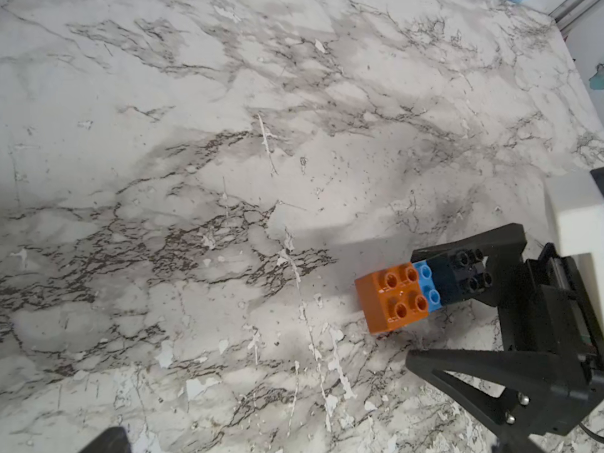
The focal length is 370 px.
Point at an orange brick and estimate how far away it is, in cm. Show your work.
Pixel: (388, 291)
Endpoints: (362, 307), (421, 289)
Size in pixels = sqrt((421 - 362)^2 + (307 - 289)^2) = 62 px
Actual size ≈ 3.7 cm
Depth = focal length * actual size / size in pixels = 370 * 3.7 / 62 = 22.1 cm
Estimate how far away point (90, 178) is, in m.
0.212
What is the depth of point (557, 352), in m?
0.196
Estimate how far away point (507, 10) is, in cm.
56.0
